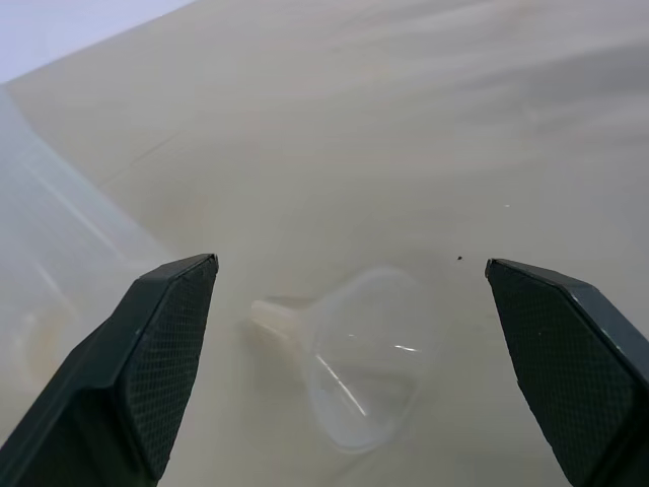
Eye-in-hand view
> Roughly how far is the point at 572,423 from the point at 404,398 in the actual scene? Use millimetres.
Approx. 62 mm
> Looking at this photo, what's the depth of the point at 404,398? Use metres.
Approx. 0.125 m
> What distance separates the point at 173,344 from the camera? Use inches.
Approx. 2.8 in
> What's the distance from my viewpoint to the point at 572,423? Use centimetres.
Approx. 6.8 cm
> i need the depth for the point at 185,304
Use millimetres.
Approx. 77 mm
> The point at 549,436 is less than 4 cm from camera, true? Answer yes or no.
No
